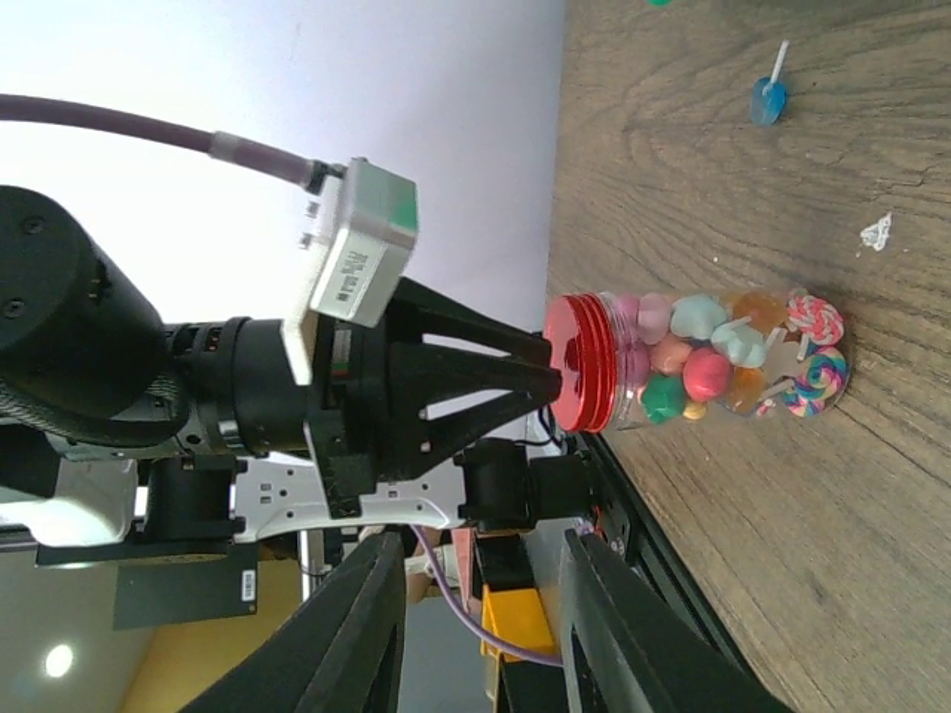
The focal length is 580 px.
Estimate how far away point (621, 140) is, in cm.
49.9
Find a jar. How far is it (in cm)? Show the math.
Location: (642, 360)
Endpoints: (554, 365), (841, 345)
Size in pixels = √((841 - 554)² + (365 - 345)²) = 288 px
Real size ≈ 13.0 cm
Depth = focal length × real size / size in pixels = 580 × 13.0 / 288 = 26.2 cm
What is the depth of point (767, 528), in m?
0.320
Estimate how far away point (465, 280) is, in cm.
79.7
